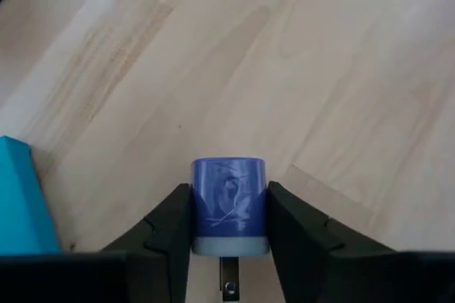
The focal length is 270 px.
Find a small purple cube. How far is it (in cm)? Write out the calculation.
Pixel: (227, 202)
Edge pixels: (230, 157), (230, 256)
Size in pixels = 256 − 157 = 99 px
True size ≈ 3.2 cm
Distance = focal length × true size / size in pixels = 270 × 3.2 / 99 = 8.7 cm
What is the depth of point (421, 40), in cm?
13.3
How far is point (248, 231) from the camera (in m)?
0.089
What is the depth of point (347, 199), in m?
0.118
